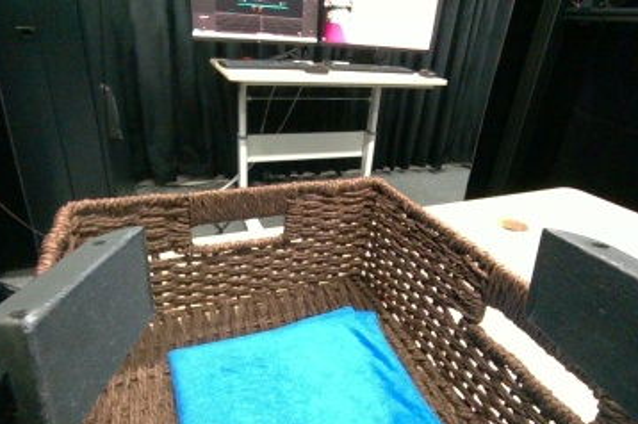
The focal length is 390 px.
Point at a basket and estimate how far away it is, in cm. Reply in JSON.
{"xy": [366, 253], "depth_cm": 38.8}
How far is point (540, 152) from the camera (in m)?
1.67
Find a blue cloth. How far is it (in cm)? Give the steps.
Pixel: (314, 373)
Endpoints: (171, 367), (403, 367)
Apparent span = 403 - 171 = 232 px
Physical span ≈ 16.5 cm
Depth = focal length × physical span / apparent span = 390 × 16.5 / 232 = 27.7 cm
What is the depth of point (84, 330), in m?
0.07
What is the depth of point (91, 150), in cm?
135.3
